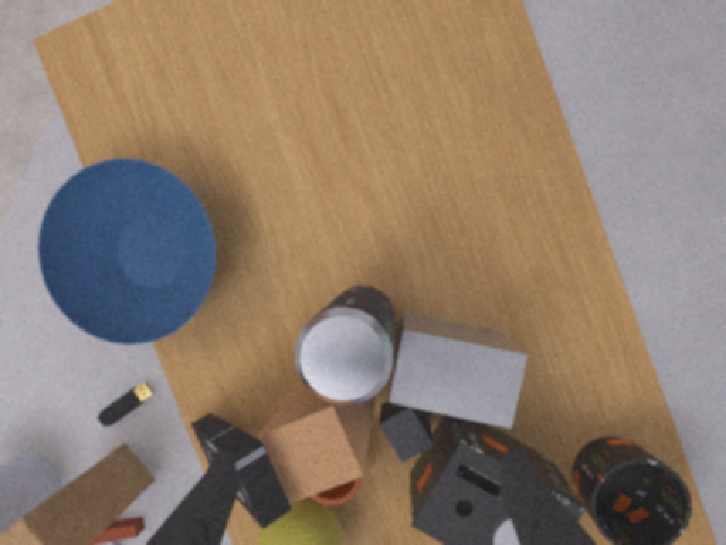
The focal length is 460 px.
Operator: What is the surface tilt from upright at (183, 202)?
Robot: 46°
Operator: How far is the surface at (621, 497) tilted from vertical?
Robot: 90°
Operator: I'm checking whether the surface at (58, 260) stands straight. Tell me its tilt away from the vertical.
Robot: 41°
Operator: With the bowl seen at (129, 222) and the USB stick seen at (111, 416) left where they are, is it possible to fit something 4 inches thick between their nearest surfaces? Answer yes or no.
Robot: no
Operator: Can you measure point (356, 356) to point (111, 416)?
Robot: 11 inches
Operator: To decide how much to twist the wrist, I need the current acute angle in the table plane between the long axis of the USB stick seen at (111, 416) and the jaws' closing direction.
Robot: 35°
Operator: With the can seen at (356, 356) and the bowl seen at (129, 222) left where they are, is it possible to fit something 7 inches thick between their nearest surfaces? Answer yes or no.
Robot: no
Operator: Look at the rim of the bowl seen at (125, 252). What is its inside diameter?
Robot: 5 inches
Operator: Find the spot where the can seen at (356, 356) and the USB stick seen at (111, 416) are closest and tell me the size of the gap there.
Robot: 6 inches
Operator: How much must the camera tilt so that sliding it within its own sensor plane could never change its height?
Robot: 6°
